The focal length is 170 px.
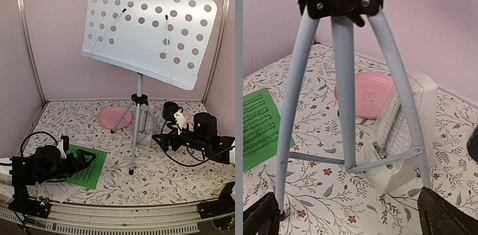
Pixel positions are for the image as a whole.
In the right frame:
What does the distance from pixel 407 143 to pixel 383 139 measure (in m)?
0.05

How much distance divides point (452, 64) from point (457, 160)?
12.10 inches

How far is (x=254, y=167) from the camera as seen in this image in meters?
0.30

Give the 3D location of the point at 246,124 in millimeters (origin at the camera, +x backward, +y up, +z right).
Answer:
(-386, -19, -313)

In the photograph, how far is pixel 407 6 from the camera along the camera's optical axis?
446mm

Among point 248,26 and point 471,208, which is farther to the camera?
point 248,26

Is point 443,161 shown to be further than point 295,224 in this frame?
Yes

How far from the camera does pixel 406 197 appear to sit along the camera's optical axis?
0.898 feet

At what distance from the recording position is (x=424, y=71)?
1.789ft

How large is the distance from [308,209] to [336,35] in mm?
270

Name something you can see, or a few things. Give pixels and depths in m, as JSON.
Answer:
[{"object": "white pyramid metronome", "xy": [427, 110], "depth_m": 0.186}]

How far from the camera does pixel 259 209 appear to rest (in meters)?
0.07

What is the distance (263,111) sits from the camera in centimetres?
42.3

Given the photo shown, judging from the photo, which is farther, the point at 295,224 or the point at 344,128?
the point at 295,224

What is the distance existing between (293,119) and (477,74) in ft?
1.73

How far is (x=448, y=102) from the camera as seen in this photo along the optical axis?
0.46 meters

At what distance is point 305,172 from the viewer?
0.30 metres

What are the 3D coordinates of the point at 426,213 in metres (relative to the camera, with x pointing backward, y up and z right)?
(-0.089, -0.060, 0.043)
